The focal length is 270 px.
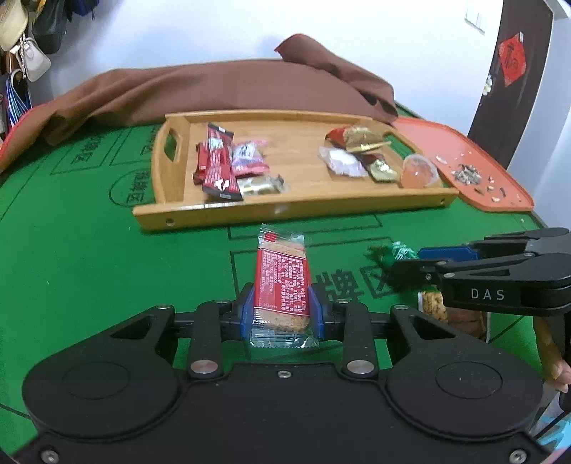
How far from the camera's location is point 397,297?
0.665 ft

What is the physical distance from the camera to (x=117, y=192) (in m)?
0.26

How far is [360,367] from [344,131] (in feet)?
1.11

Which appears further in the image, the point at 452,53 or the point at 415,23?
the point at 452,53

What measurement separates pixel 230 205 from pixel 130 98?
325 mm

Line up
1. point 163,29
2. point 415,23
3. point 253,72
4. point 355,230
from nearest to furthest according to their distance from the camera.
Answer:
point 355,230 → point 253,72 → point 163,29 → point 415,23

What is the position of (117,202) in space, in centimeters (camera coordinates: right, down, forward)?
(-18.2, -2.5, 24.9)

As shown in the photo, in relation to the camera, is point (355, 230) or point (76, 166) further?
point (76, 166)

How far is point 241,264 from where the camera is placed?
212 mm

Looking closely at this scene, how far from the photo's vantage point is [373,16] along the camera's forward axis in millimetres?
762

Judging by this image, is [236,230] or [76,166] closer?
[236,230]

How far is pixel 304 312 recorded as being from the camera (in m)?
0.15

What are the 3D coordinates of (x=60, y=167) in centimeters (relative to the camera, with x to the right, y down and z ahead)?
(-33.8, -8.7, 28.9)

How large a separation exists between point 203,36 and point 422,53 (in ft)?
3.00

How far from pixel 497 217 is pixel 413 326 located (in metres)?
0.38

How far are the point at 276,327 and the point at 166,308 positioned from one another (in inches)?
2.50

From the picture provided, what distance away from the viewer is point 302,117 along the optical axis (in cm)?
43.7

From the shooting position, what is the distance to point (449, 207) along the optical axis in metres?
0.32

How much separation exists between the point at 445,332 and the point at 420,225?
0.23m

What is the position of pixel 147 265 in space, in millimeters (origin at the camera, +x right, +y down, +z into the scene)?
(-113, 33, 197)

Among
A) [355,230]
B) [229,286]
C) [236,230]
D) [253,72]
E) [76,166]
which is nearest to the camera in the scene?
[229,286]

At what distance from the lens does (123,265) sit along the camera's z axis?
0.19m

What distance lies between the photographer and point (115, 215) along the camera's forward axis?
23.4 cm
